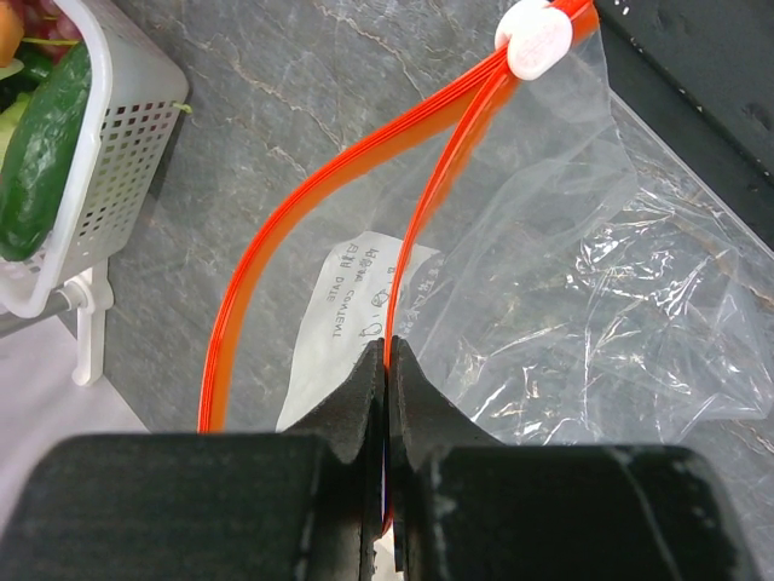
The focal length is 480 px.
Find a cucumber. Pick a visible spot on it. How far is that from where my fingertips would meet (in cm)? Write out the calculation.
Where the fingertips would meet: pixel (388, 351), depth ≈ 14.9 cm
Cucumber: pixel (41, 148), depth ≈ 31.0 cm
Ahead = object depth − fingertip depth = 31.0 − 14.9 = 16.1 cm
Right of the fingertips ≈ -23.1 cm
Down from the fingertips ≈ -11.4 cm
Distance = √(ahead² + right² + down²) = √(16.1² + (-23.1)² + (-11.4)²) = 30.4 cm
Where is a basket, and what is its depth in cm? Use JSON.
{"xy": [130, 118], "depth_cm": 32.1}
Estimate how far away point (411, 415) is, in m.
0.090
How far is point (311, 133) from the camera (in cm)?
34.0
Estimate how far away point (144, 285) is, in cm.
53.6
